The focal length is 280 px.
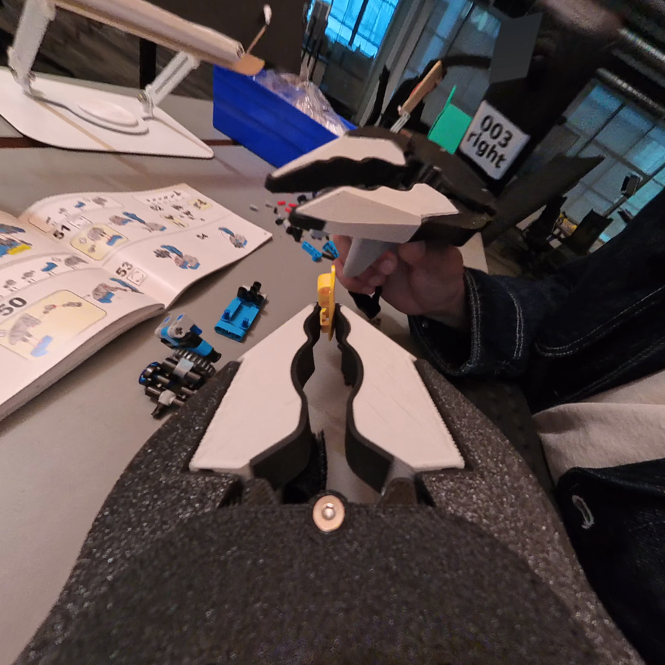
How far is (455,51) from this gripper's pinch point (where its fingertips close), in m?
6.90

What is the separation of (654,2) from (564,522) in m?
5.53

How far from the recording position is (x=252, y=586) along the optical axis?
0.04 meters

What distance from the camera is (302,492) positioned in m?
0.17

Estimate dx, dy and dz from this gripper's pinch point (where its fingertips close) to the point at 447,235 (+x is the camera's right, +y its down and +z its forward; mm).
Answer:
(63, -39, 1)

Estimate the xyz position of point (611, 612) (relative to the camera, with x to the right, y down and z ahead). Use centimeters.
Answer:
(16.2, 16.3, 16.3)

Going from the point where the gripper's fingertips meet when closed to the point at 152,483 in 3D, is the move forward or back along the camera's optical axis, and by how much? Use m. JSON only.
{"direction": "back", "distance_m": 0.093}

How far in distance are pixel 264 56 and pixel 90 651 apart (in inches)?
21.89

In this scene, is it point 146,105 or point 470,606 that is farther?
point 146,105

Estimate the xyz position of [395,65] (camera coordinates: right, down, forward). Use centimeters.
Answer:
(113.1, -477.6, 499.4)

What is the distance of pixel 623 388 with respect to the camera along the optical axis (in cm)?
20.0

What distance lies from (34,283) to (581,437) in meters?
0.39

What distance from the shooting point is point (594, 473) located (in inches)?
7.14

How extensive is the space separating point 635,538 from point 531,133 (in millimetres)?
238

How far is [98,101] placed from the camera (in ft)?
1.21

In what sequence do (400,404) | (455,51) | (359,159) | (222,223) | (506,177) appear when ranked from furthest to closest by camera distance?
(455,51), (222,223), (506,177), (359,159), (400,404)

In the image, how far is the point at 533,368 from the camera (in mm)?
298

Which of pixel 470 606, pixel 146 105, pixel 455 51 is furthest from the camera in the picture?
pixel 455 51

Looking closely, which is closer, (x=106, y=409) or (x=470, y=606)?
(x=470, y=606)

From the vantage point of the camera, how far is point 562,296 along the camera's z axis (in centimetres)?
30.1

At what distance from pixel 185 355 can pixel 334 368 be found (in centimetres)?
12.6

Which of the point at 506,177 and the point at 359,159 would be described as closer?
the point at 359,159

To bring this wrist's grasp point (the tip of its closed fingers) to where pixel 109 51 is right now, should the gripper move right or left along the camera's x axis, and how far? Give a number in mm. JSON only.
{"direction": "left", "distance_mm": 1949}

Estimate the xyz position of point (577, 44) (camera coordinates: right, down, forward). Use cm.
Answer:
(11.5, -13.5, 13.1)

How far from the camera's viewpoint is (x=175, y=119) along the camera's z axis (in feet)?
1.54

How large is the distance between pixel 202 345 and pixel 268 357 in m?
0.09

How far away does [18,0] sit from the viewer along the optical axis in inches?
80.22
